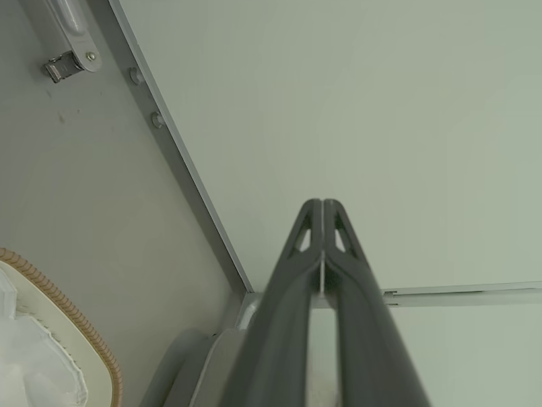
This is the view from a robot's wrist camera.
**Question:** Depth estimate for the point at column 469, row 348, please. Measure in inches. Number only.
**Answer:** 37.8

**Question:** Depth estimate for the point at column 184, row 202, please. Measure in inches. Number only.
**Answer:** 34.4

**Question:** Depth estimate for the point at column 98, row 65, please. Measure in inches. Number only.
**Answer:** 22.4

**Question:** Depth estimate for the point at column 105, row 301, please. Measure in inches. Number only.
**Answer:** 25.1

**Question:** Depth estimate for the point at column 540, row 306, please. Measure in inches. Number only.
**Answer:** 31.4

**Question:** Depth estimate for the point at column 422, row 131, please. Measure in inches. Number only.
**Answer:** 23.8

